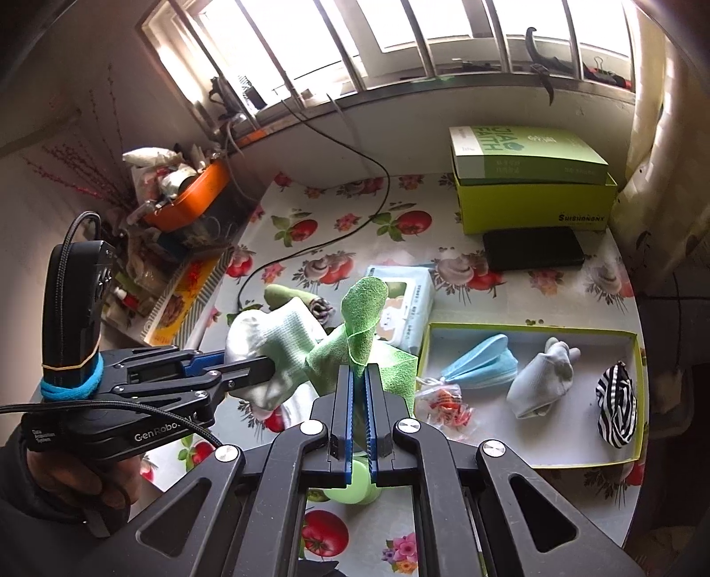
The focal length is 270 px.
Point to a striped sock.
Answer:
(617, 409)

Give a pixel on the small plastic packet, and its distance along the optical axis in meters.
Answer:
(444, 400), 0.255 meters

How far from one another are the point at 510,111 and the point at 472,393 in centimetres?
46.6

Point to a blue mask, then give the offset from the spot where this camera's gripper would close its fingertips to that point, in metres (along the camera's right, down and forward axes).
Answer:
(482, 362), offset (0.136, 0.029, 0.138)

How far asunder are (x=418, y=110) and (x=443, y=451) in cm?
53.2

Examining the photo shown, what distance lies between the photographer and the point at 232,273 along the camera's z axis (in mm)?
553

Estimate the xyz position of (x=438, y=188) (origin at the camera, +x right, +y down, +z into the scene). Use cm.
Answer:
(17.2, -23.1, 50.7)

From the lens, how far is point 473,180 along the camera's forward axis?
32.7 cm

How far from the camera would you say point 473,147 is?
31.2cm

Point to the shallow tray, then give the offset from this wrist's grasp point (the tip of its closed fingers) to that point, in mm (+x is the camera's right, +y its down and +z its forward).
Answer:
(528,331), offset (197, -3, 136)

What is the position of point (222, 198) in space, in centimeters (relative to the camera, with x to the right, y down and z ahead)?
(-37.0, -29.0, 66.1)

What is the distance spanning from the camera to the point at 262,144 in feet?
1.837

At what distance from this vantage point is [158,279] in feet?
2.237

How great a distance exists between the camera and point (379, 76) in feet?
1.375

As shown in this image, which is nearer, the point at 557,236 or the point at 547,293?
the point at 547,293

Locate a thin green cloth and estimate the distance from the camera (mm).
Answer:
(362,320), 123 mm

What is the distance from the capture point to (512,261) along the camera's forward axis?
1.128ft

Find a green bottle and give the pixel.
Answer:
[351,486]

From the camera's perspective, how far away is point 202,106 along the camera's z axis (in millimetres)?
501

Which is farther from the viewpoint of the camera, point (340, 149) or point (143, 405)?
point (340, 149)

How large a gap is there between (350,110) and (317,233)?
0.893 ft

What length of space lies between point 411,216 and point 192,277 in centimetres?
60.5

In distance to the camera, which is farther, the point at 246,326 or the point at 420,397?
the point at 420,397
